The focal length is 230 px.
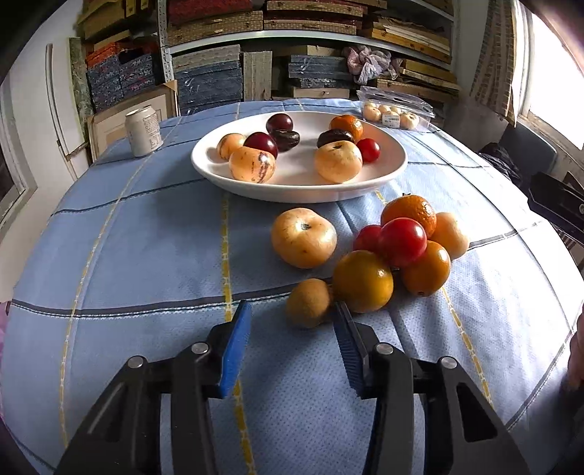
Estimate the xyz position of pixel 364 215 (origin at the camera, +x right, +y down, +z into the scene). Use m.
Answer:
(0.066, -0.030, 0.198)

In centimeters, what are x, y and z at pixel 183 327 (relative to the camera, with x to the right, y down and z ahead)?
(-7.2, 5.1, 12.8)

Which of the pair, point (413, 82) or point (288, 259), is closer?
point (288, 259)

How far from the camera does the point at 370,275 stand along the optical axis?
0.118 meters

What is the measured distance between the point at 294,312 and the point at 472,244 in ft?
0.645

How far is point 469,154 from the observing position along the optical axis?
1.152 ft

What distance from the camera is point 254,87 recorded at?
105.2 cm

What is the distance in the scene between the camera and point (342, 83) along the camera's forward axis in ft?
3.498

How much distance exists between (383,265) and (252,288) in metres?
0.086

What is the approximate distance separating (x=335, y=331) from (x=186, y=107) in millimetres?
1439

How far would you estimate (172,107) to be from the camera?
0.931 m

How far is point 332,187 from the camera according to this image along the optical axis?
0.530 feet

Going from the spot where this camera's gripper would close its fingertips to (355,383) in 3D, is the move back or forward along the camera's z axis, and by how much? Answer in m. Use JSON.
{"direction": "back", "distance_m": 0.060}

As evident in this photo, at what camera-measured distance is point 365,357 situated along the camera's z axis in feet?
0.237

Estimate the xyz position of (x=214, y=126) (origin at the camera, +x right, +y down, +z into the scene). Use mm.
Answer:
(-164, -253, 396)

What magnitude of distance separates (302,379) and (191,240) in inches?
5.54

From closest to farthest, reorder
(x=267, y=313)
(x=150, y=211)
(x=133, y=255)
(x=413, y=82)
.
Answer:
(x=267, y=313) → (x=133, y=255) → (x=150, y=211) → (x=413, y=82)

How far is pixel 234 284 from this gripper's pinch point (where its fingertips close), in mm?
47

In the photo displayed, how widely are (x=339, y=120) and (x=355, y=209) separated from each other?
15.2 centimetres

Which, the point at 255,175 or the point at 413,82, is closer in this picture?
the point at 255,175

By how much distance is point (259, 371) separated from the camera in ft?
0.369

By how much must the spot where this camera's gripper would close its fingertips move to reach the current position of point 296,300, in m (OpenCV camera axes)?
(0.002, -0.006, -0.010)

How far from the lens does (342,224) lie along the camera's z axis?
191 mm

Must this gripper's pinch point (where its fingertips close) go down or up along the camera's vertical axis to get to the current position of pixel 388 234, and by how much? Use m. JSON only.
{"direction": "up", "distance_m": 0.043}

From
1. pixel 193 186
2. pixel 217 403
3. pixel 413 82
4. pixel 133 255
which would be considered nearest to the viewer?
pixel 217 403

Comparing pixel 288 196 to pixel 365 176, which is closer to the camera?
pixel 288 196

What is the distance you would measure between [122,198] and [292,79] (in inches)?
49.82
